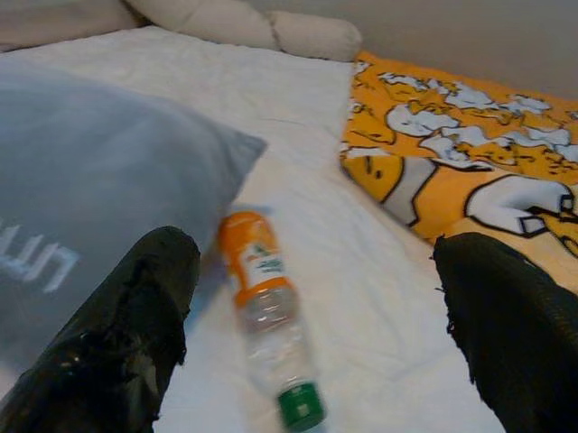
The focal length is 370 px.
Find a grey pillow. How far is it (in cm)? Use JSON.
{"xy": [105, 164], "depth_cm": 25.1}
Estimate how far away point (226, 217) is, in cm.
35.1
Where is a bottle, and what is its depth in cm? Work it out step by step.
Position in the image: (282, 369)
Endpoints: (241, 328), (299, 314)
Apparent size = sqrt((299 - 241)**2 + (328 - 314)**2) = 60 px
Actual size ~ 4.8 cm
Distance = focal length * actual size / apparent size = 370 * 4.8 / 60 = 29.6 cm
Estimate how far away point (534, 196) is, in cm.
39.6
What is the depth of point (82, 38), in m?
0.97
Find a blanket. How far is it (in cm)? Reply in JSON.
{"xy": [456, 153], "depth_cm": 64.2}
